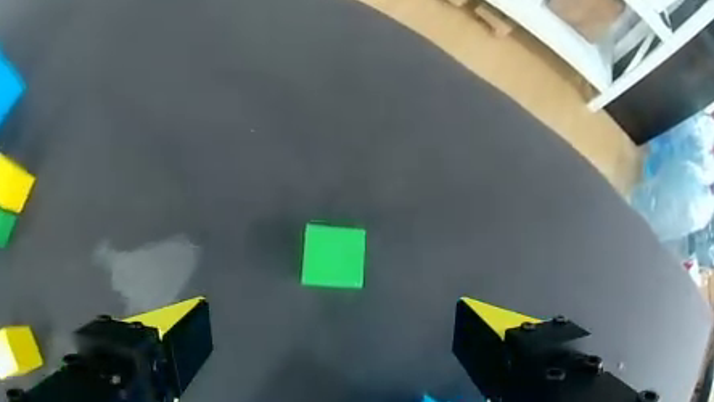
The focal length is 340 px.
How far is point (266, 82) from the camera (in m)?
0.217
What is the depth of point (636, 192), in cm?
108.7
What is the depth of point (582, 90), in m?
1.184
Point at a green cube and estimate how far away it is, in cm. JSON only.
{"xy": [335, 254], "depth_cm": 16.1}
